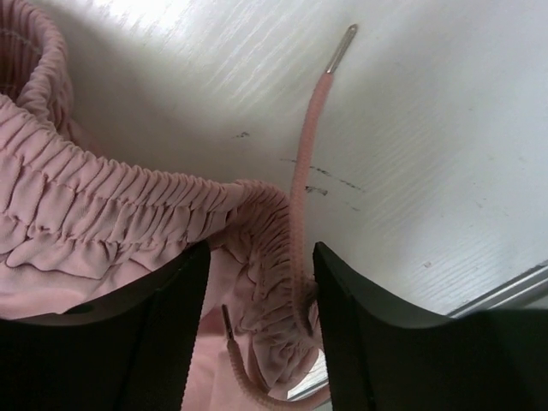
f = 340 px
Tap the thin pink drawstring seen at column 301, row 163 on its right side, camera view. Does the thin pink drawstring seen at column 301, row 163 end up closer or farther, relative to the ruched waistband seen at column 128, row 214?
closer
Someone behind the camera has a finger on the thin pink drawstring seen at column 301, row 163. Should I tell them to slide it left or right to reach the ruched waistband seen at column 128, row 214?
left
